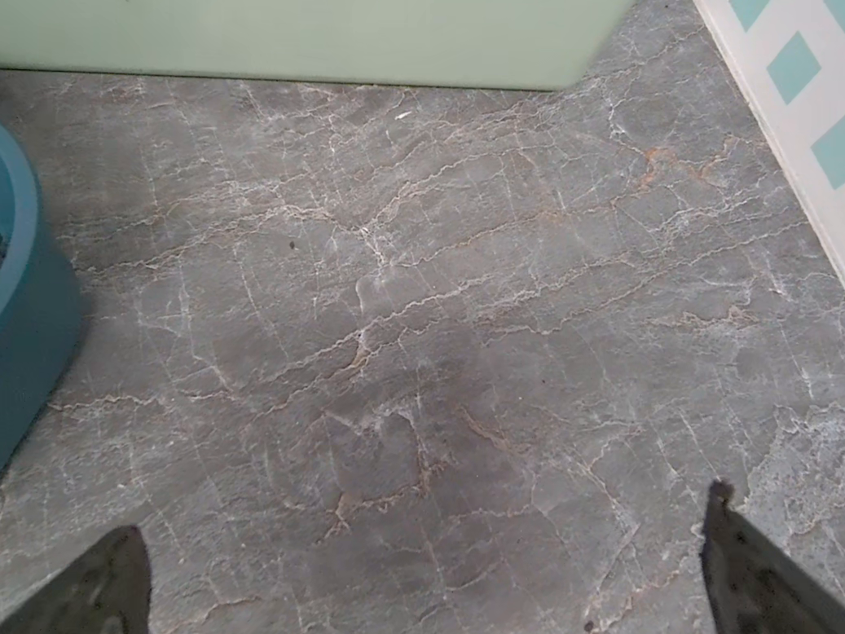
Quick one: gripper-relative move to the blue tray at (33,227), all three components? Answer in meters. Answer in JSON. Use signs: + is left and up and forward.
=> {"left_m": 0.108, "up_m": 0.030, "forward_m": 0.076}
